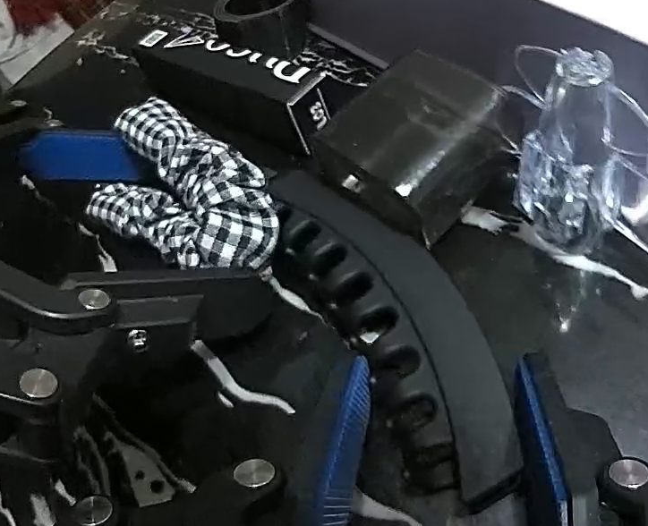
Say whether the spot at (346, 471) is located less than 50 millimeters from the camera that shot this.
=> no
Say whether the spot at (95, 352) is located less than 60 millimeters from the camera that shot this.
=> no
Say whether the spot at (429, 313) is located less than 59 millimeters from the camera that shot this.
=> no
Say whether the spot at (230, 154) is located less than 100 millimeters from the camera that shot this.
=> no
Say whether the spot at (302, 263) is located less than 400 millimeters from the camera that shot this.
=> yes
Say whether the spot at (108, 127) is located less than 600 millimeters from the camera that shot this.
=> yes
